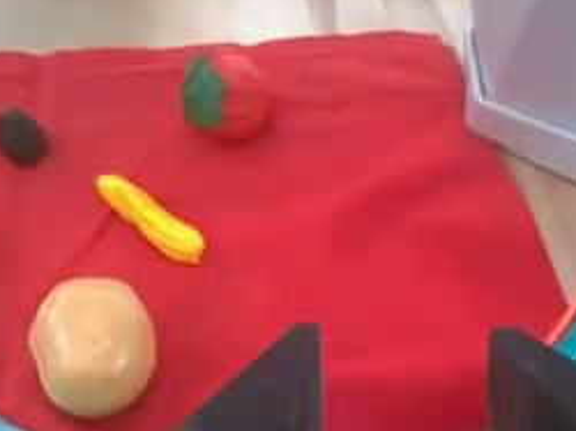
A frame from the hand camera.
Side to side, the width of the small toy berry located at (226, 84) is about 4.1 centimeters.
The depth of the small toy berry located at (226, 84) is 34.9 centimeters.
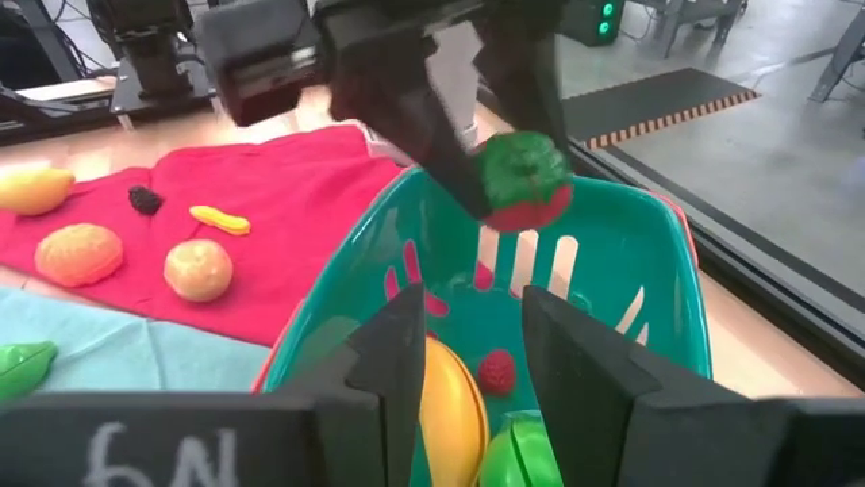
Side to side, the width of the red berry located at (496, 371) is about 2.2 centimeters.
The depth of the red berry located at (496, 371) is 26.1 centimeters.
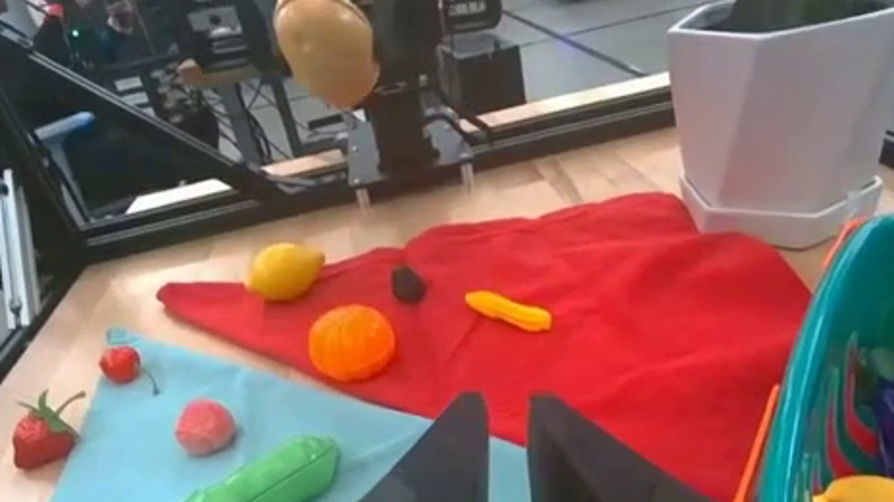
Side to side, the width of the lemon located at (287, 264) is about 4.7 centimeters.
The depth of the lemon located at (287, 264) is 47.1 centimeters.
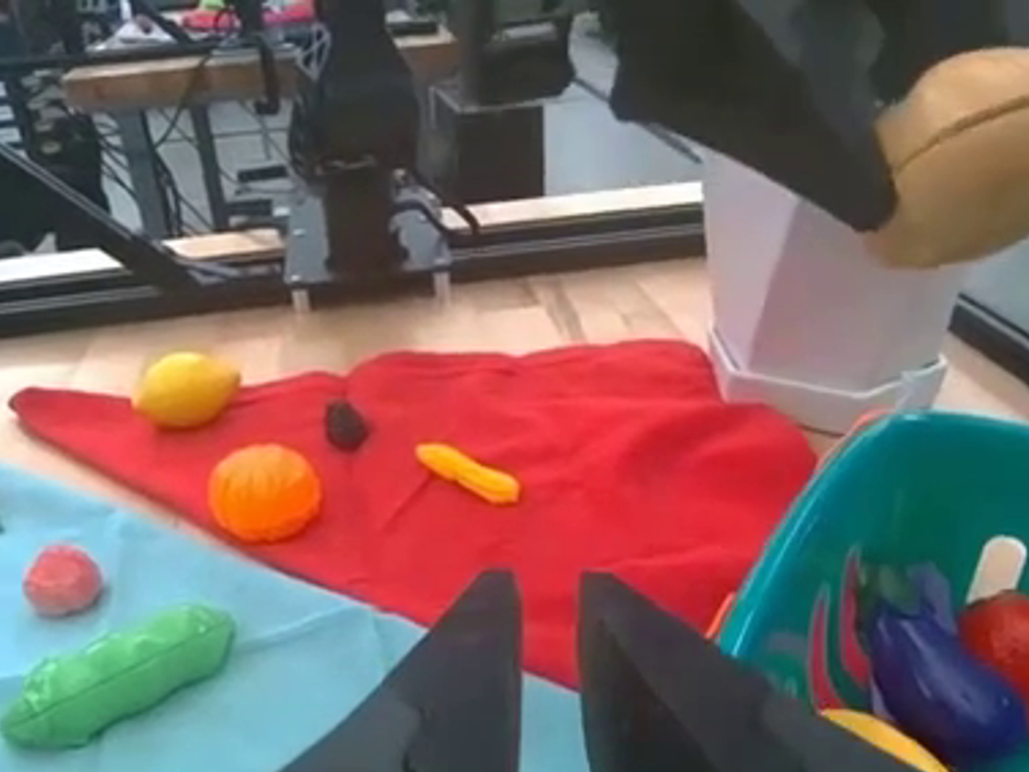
Side to side, the width of the purple eggplant located at (953, 705) is about 3.2 centimeters.
The depth of the purple eggplant located at (953, 705) is 28.1 centimeters.
